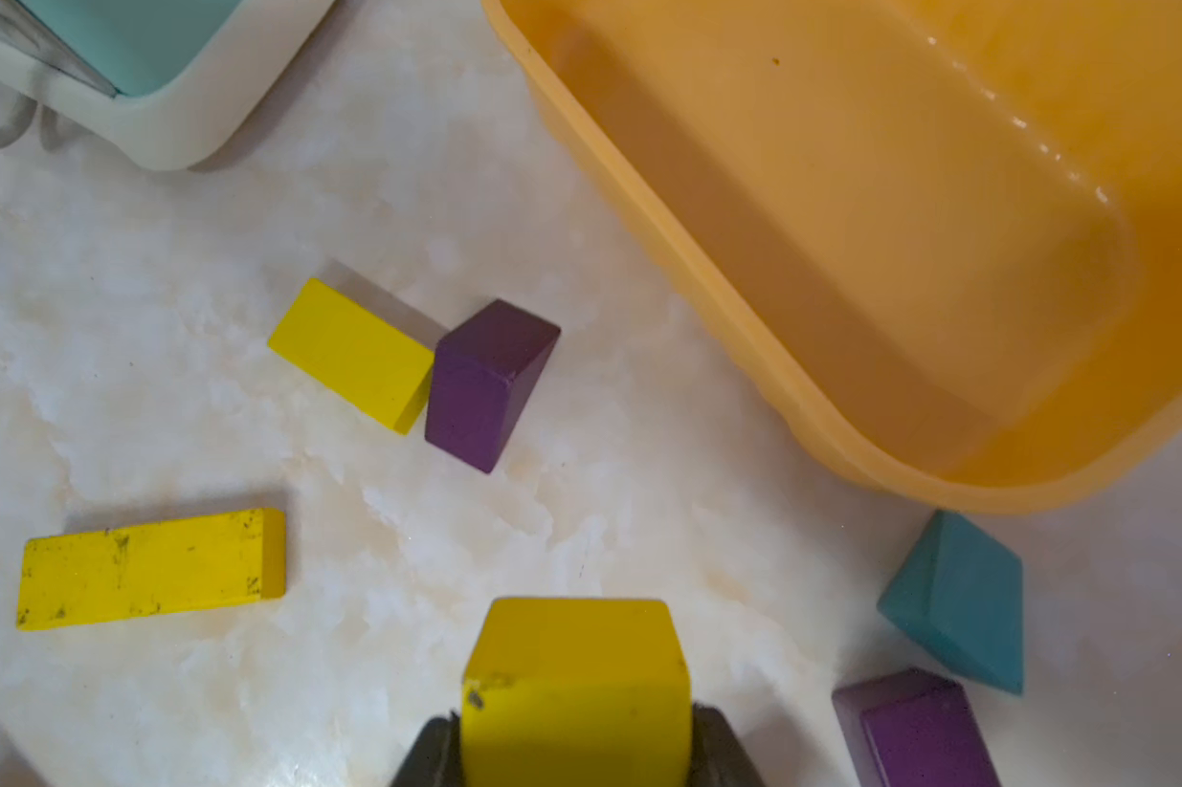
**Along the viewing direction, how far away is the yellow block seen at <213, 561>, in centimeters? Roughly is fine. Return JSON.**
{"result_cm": 22}

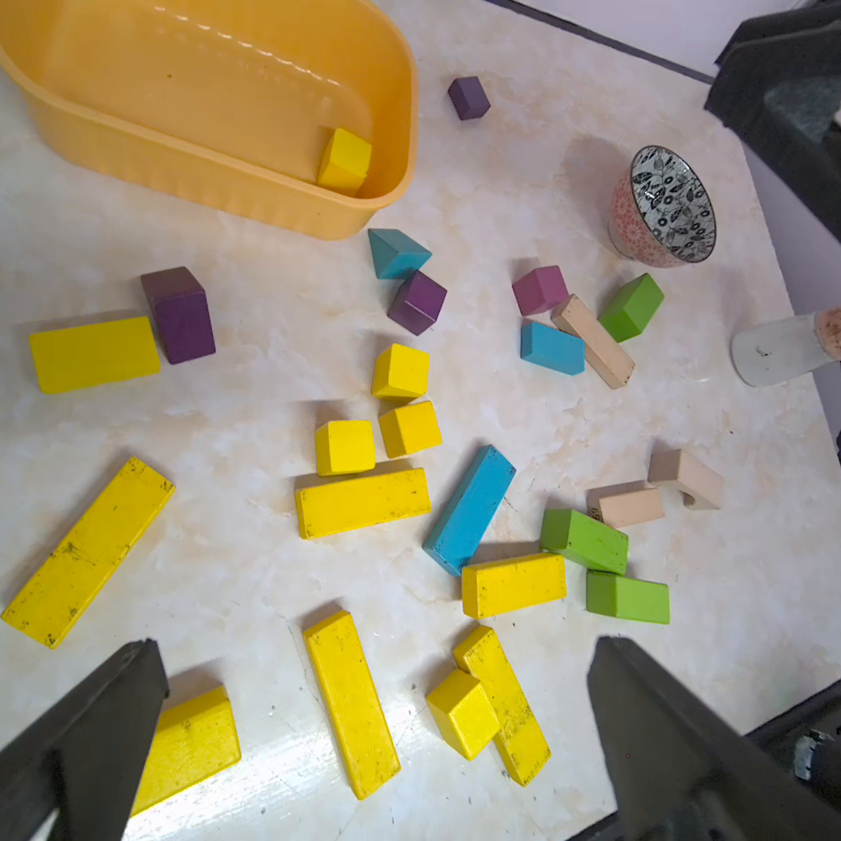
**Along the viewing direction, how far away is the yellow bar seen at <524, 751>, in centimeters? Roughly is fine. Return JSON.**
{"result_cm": 32}

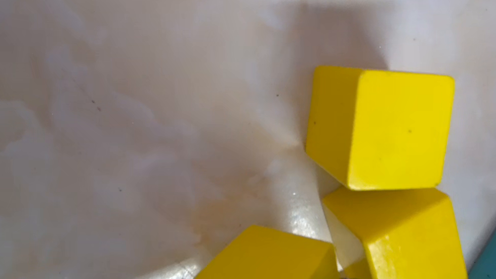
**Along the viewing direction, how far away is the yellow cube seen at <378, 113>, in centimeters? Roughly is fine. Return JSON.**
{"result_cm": 9}

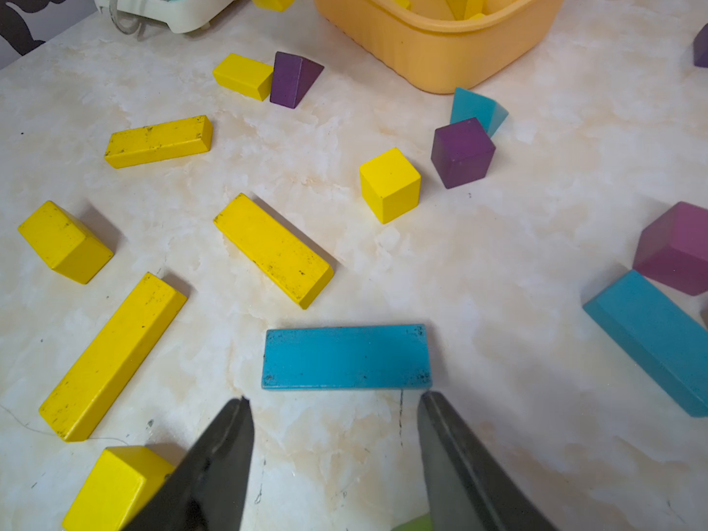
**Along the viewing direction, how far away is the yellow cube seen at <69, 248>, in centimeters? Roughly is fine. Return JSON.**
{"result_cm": 22}

